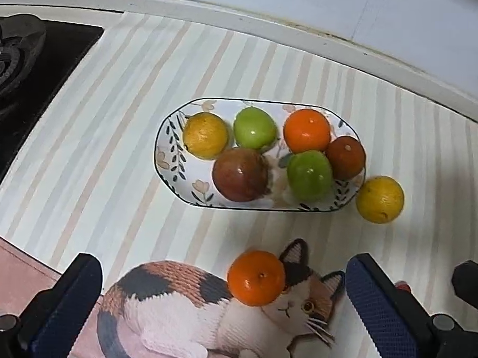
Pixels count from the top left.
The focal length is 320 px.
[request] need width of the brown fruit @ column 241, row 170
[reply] 64 millimeters
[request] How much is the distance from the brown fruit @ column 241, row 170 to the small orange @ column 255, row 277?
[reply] 117 millimeters
